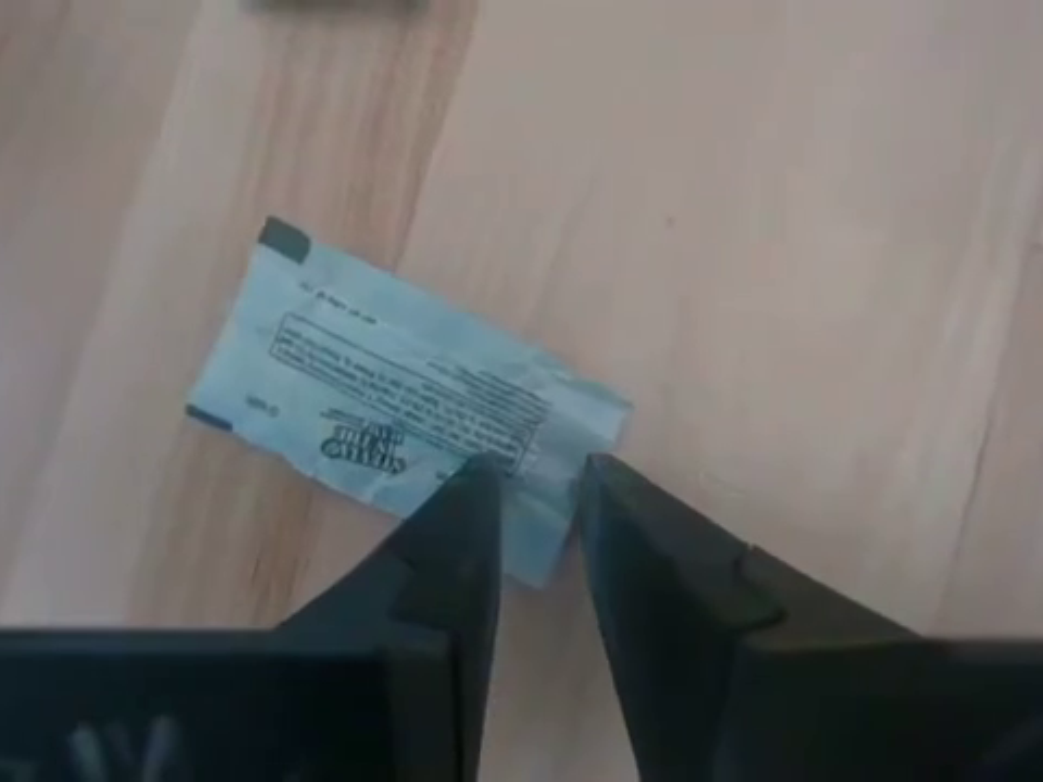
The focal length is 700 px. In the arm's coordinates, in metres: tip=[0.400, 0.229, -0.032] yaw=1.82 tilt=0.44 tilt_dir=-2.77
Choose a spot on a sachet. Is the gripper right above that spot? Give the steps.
Sachet: pixel (409, 402)
Going straight down, the gripper lands at: (540, 507)
Offset right in the image ≈ -0.016 m
Offset up in the image ≈ 0.014 m
Image right, in the arm's axes = (cos(yaw), sin(yaw)) = (cos(1.82), sin(1.82)) = (-0.247, 0.969)
Image up, in the arm's axes = (-sin(yaw), cos(yaw)) = (-0.969, -0.247)
Move = offset right × image right + offset up × image up = -0.016 × (-0.247, 0.969) + 0.014 × (-0.969, -0.247) = (-0.010, -0.019) m
Target = tip + move = (0.400, 0.229) + (-0.010, -0.019) = (0.390, 0.210) m
Distance to move = √((-0.010)² + (-0.019)²) = 0.021 m
Lined up (within 0.02 m)? 0.021 ≥ 0.02, so no
